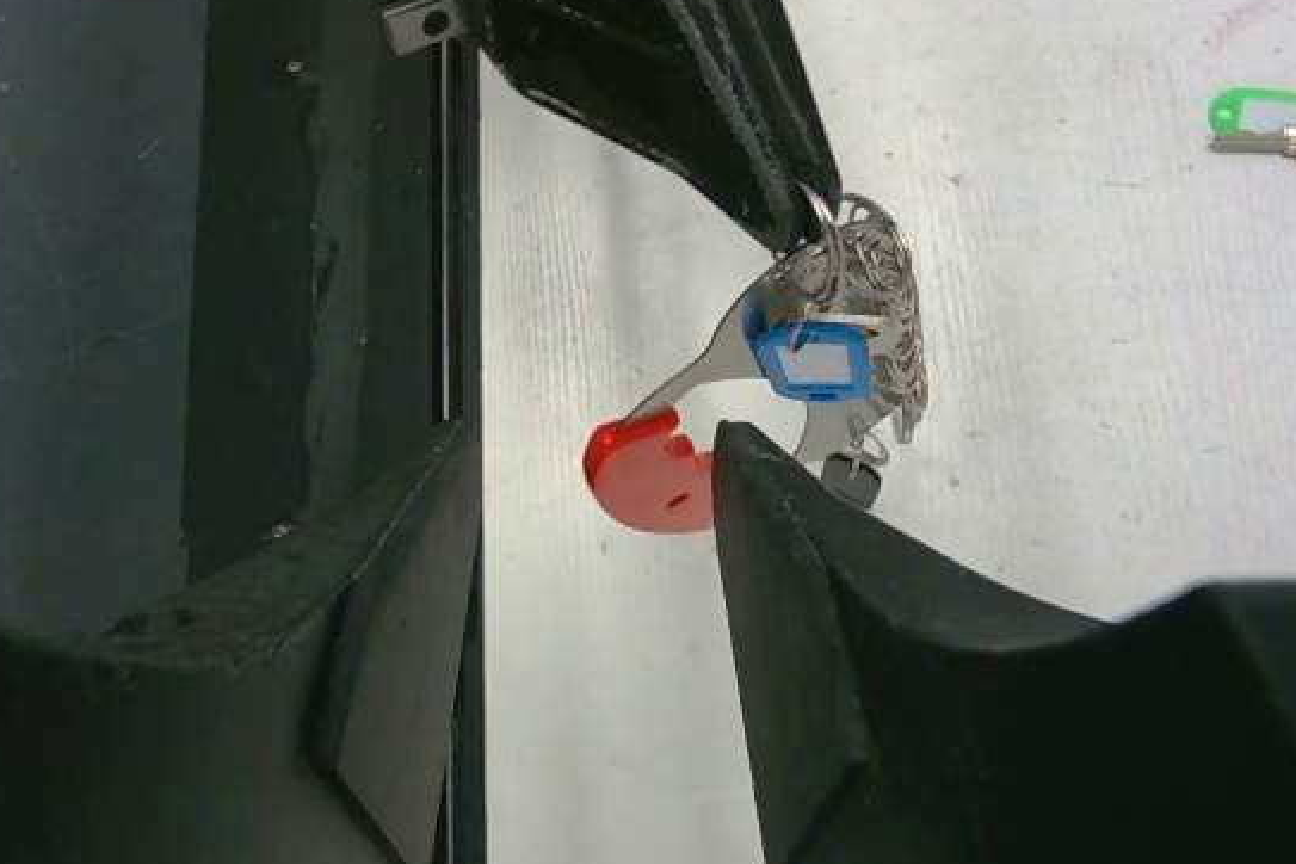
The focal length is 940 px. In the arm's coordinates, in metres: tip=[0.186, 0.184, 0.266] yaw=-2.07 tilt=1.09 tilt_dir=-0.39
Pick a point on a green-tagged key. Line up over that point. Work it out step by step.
Green-tagged key: at (1244, 110)
Going straight down, the gripper lands at: (731, 496)
Offset right in the picture ≈ 0.221 m
Offset up in the picture ≈ 0.158 m
Picture right, in the arm's axes = (cos(yaw), sin(yaw)) = (cos(-2.07), sin(-2.07)) = (-0.479, -0.878)
Picture up, in the arm's axes = (-sin(yaw), cos(yaw)) = (0.878, -0.479)
Move = offset right × picture right + offset up × picture up = 0.221 × (-0.479, -0.878) + 0.158 × (0.878, -0.479) = (0.033, -0.270) m
New position = tip + move = (0.186, 0.184) + (0.033, -0.270) = (0.219, -0.086) m
Length of the move = √(0.033² + (-0.270)²) = 0.272 m
Lined up before moving (within 0.02 m)? 0.272 ≥ 0.02, so no
